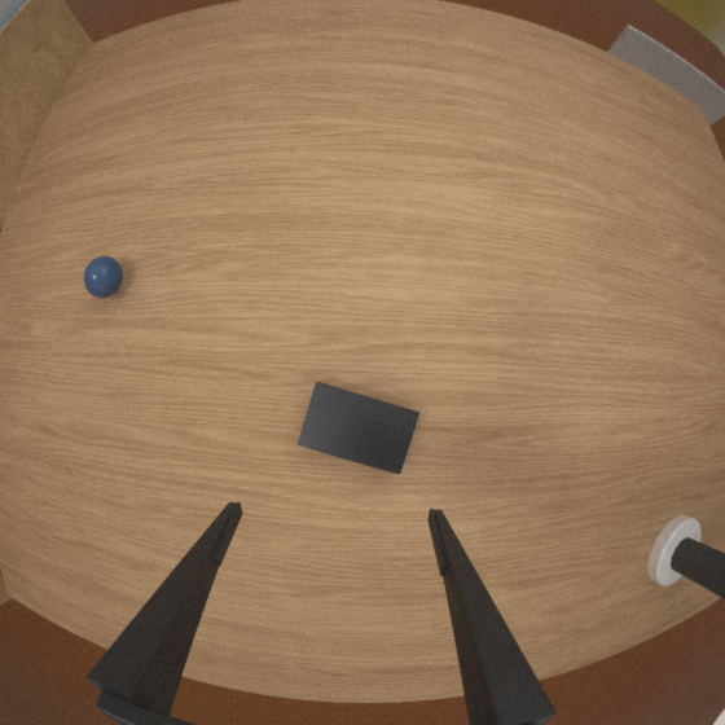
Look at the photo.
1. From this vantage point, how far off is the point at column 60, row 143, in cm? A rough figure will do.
About 29 cm.
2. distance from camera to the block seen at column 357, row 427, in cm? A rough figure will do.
About 25 cm.
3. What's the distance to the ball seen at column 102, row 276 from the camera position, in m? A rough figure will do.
About 0.24 m.
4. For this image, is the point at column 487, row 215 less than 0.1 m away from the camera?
No.
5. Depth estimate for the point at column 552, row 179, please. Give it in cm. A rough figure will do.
About 30 cm.
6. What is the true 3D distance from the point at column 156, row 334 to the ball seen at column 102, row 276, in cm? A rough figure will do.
About 7 cm.
